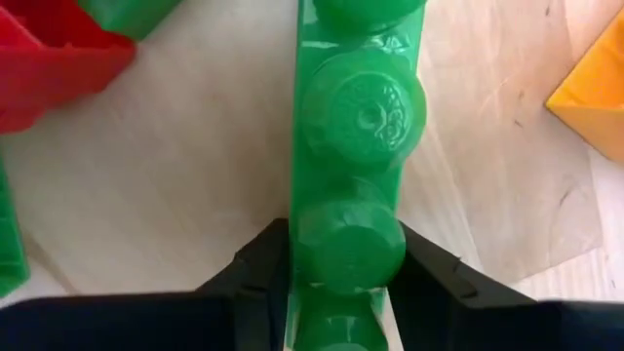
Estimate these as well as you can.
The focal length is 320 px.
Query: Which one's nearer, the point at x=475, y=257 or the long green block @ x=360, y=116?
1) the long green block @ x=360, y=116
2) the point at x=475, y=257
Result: 1)
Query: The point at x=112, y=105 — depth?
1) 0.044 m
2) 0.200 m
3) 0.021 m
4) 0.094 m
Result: 4)
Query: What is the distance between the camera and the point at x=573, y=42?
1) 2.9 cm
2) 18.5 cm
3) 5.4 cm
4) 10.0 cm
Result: 4)
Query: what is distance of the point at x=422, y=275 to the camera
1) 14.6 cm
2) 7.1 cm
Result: 2)
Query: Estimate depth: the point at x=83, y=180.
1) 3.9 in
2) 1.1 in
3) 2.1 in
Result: 1)
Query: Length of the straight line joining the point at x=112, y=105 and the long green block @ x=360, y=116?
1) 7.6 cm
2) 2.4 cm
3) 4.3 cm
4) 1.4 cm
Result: 1)
